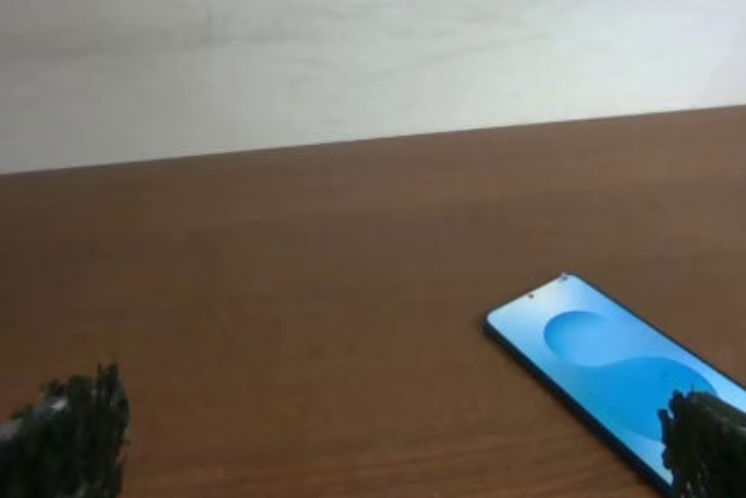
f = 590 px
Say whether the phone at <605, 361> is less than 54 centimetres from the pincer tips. yes
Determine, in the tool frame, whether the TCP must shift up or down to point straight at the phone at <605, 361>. down
